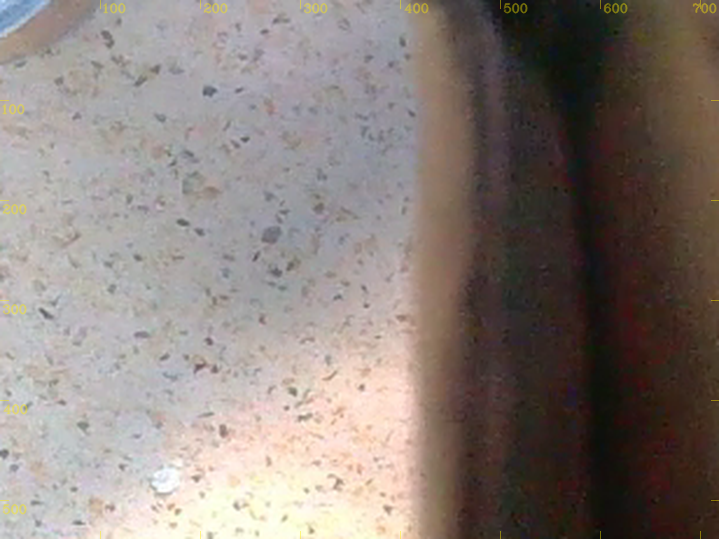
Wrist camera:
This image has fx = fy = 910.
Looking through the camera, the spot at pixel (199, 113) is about 0.234 meters away.
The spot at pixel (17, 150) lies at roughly 0.227 meters from the camera.
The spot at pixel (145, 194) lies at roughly 0.235 meters from the camera.
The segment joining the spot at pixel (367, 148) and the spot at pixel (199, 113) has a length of 0.043 meters.
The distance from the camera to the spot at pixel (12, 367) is 0.235 meters.
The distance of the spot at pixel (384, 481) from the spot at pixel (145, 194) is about 0.103 meters.
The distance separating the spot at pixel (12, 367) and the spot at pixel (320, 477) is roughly 0.085 meters.
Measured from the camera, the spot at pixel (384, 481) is 0.262 meters away.
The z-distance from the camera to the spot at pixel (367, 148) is 0.245 meters.
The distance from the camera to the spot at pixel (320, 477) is 0.257 meters.
